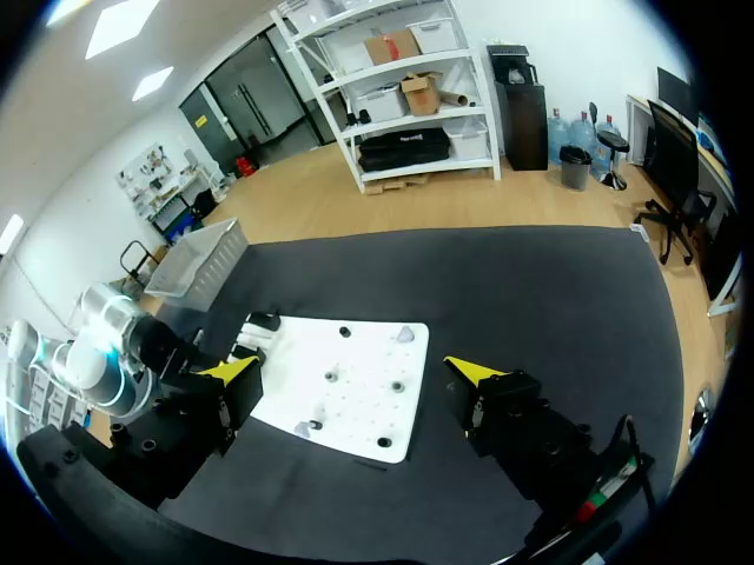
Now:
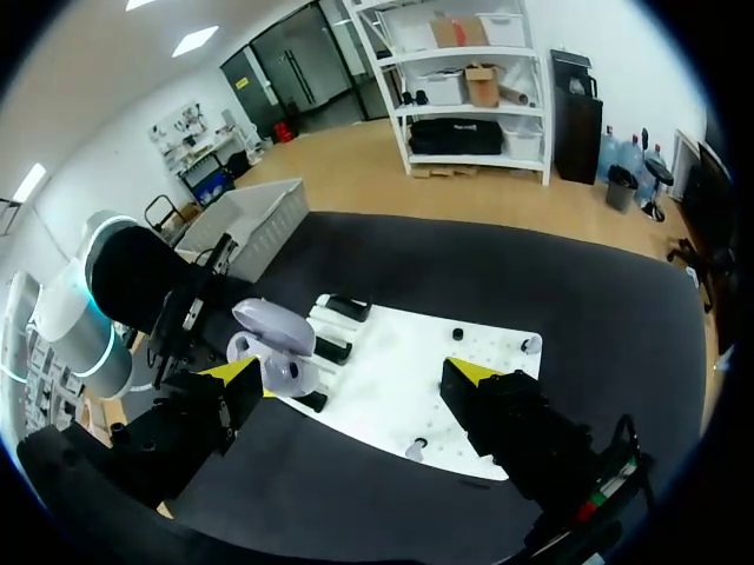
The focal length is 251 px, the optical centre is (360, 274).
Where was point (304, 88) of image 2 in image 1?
[260, 121]
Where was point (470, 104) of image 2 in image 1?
[411, 115]
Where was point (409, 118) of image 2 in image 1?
[357, 138]
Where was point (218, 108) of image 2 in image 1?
[180, 149]
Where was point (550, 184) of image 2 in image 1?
[502, 177]
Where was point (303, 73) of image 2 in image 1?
[257, 105]
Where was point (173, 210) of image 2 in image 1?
[147, 254]
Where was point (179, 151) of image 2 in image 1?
[147, 195]
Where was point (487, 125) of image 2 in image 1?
[432, 132]
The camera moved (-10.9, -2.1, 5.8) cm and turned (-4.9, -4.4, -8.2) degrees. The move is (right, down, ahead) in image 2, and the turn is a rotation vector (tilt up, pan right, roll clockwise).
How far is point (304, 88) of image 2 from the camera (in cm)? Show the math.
In image 1: (260, 121)
Lens distortion: too large to triangulate
Depth ≈ 311.3 cm
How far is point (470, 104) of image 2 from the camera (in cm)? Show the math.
In image 1: (411, 115)
Lens distortion: too large to triangulate
Depth ≈ 124.3 cm
